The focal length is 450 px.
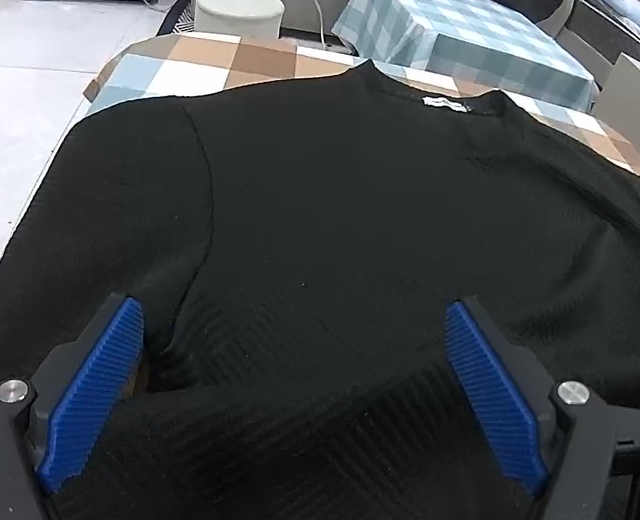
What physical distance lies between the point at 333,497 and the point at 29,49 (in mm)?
1901

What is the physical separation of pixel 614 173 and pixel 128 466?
642 millimetres

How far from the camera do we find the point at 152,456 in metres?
0.17

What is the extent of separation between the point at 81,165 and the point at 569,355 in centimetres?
39.7

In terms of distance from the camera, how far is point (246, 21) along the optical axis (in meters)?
1.38

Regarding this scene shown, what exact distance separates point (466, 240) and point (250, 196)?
175 millimetres

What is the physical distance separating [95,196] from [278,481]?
224 mm

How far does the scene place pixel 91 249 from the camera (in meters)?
0.25

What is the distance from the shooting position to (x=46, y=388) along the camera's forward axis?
0.243 feet

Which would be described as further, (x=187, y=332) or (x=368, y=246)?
(x=368, y=246)

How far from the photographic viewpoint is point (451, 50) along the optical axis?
1.08 m

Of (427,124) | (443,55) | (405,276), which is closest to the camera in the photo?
(405,276)

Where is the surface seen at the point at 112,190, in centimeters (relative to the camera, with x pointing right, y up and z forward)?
(-14.6, 4.6, 29.1)

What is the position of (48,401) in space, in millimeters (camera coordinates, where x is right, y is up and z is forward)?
(-50, -29, 71)

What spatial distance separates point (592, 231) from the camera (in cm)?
40.7

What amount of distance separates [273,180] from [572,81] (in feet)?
4.20

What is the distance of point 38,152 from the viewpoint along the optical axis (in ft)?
3.50

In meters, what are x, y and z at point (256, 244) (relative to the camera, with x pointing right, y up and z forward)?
(-0.041, 0.010, 0.291)

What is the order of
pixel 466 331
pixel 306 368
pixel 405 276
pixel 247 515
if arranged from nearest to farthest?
pixel 466 331 < pixel 247 515 < pixel 306 368 < pixel 405 276

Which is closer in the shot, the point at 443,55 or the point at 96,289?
the point at 96,289

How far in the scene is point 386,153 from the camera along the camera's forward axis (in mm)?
403

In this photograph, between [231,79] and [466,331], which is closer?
[466,331]

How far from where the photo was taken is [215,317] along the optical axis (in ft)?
0.80
